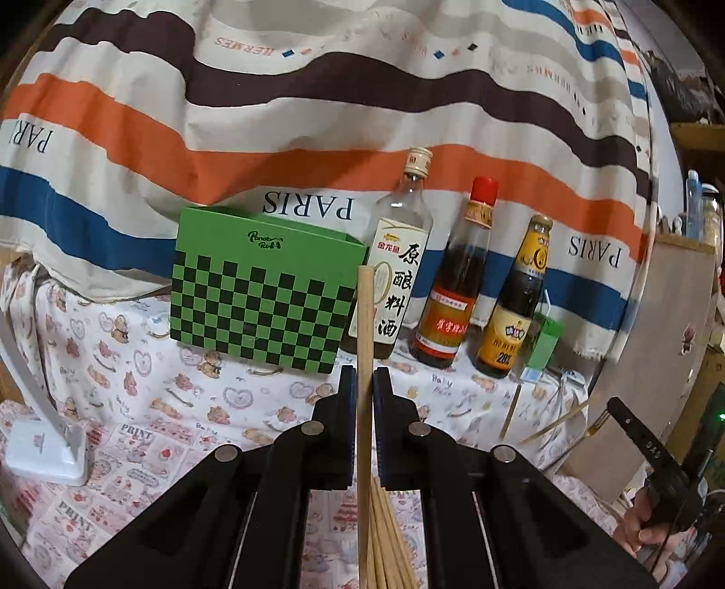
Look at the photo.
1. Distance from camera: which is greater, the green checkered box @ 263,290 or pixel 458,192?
pixel 458,192
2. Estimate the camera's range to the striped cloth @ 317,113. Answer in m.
0.253
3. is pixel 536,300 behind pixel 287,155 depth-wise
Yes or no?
yes
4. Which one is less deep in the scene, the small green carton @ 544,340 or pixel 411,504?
pixel 411,504
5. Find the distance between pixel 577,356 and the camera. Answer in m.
0.458
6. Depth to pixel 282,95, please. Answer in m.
0.229
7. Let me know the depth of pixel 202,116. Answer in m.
0.235
